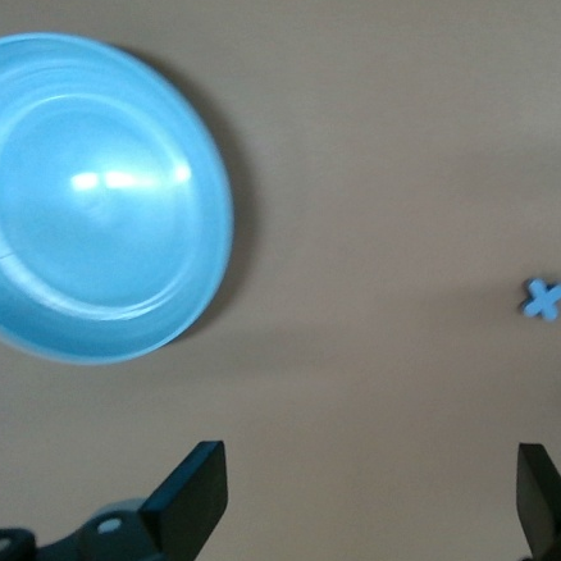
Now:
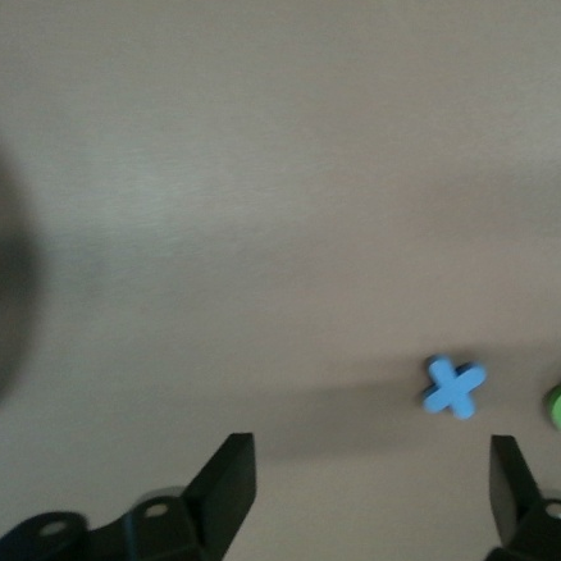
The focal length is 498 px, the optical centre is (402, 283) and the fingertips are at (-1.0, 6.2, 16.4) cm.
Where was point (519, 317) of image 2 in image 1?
out of view
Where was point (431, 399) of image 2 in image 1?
[528, 307]
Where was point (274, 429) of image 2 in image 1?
[419, 328]
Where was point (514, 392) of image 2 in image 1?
out of view
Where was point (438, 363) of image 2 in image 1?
[535, 282]
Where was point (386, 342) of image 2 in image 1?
[499, 268]
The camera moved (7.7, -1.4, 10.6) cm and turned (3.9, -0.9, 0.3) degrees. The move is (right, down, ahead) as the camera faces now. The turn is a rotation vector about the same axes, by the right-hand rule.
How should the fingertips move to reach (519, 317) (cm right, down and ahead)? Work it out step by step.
Same point in image 1: out of view, so can't triangulate
Depth by eye ≈ 22.0 cm
Right of the camera = (x − centre x) × depth / focal length = (519 − 402) × 22.0 / 498 = 5.2 cm
Down from the camera = (y − centre y) × depth / focal length = (317 − 283) × 22.0 / 498 = 1.5 cm
Offset = (right, down, depth) − fingertips = (5.2, 1.5, 22.0) − (-1.0, 6.2, 16.4) = (6.2, -4.7, 5.6) cm
Between the fingers? no
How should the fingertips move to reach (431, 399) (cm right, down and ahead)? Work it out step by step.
Same point in image 1: (528, 307)
Lens distortion: small
Corrected for the turn = (528, 307) rotated by (-3.9, 0.9, -0.3) degrees = (537, 341)
Parallax in x = 537 − 431 = 106 px
Pixels from centre = 537 − 402 = 135 px
Depth = (focal length × move right − pixels from centre × move ahead) / parallax = (498 × 7.7 − 135 × 10.6) / 106 = (3834.6 − 1431) / 106 = 2403.6 / 106 = 22.7 cm
Right of the camera = (x − centre x) × depth / focal length = (431 − 402) × 22.7 / 498 = 1.3 cm
Down from the camera = (y − centre y) × depth / focal length = (399 − 283) × 22.7 / 498 = 5.3 cm
Offset = (right, down, depth) − fingertips = (1.3, 5.3, 22.7) − (-1.0, 6.2, 16.4) = (2.3, -0.9, 6.3) cm
Between the fingers? no
